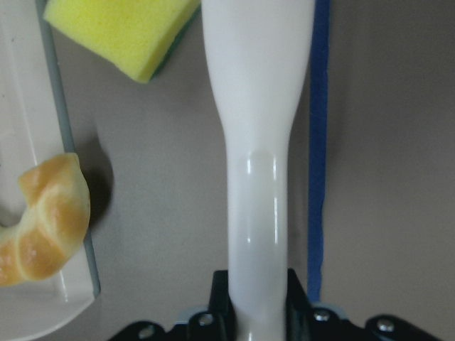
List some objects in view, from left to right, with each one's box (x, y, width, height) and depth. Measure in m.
croissant: [0, 153, 90, 133], 0.171 m
white tray: [0, 0, 99, 341], 0.192 m
yellow sponge: [44, 0, 156, 83], 0.157 m
blue tape strip: [307, 0, 23, 302], 0.179 m

